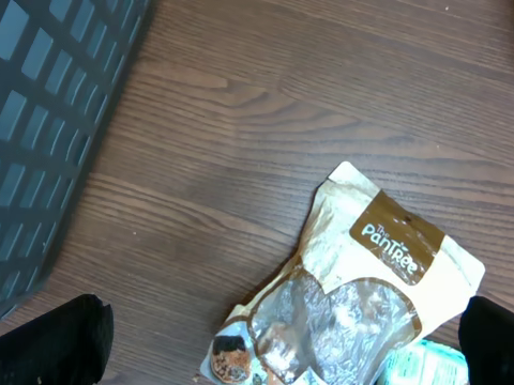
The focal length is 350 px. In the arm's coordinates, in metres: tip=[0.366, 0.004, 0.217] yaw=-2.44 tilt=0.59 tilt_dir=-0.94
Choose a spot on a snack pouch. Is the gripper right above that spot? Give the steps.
Snack pouch: at (378, 278)
Going straight down, the gripper lands at: (261, 262)
Offset right in the image ≈ 0.096 m
Offset up in the image ≈ -0.010 m
Image right, in the arm's axes = (cos(yaw), sin(yaw)) = (cos(-2.44), sin(-2.44)) = (-0.764, -0.645)
Image up, in the arm's axes = (-sin(yaw), cos(yaw)) = (0.645, -0.764)
Move = offset right × image right + offset up × image up = 0.096 × (-0.764, -0.645) + (-0.010) × (0.645, -0.764) = (-0.080, -0.054) m
New position = tip + move = (0.366, 0.004) + (-0.080, -0.054) = (0.286, -0.050) m
Length of the move = √((-0.080)² + (-0.054)²) = 0.097 m
Lined up (within 0.02 m)? 0.097 ≥ 0.02, so no
